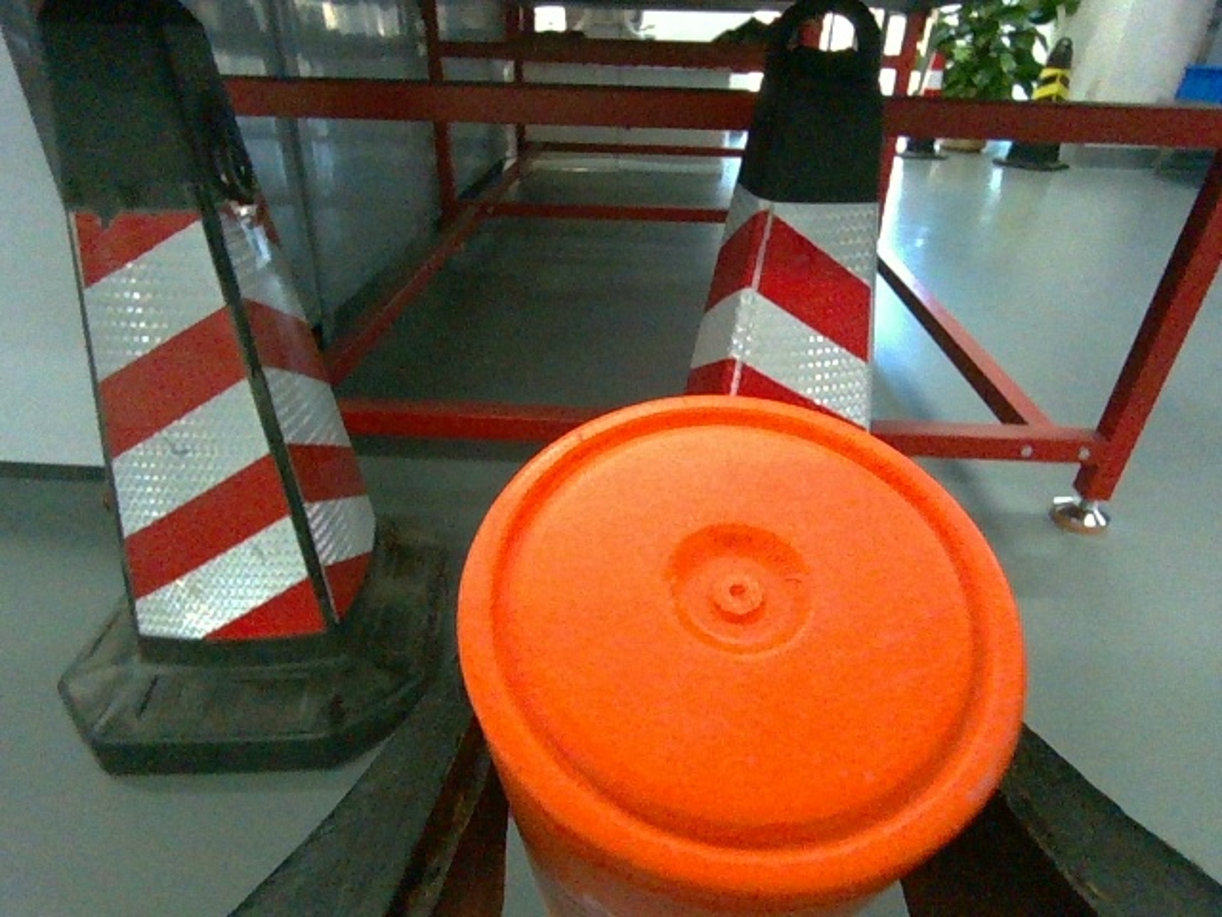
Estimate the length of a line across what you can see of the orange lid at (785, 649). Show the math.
Actual size ≈ 4.7 cm
Opposite edges: (461, 649), (1020, 649)
Size in pixels = 1020 - 461 = 559 px
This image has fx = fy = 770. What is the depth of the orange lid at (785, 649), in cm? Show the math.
Depth = focal length * actual size / size in pixels = 770 * 4.7 / 559 = 6.5 cm
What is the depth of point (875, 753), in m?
0.06
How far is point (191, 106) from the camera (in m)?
0.58
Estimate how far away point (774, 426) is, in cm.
7.1
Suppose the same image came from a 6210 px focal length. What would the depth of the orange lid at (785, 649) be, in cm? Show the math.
Depth = focal length * actual size / size in pixels = 6210 * 4.7 / 559 = 52.2 cm
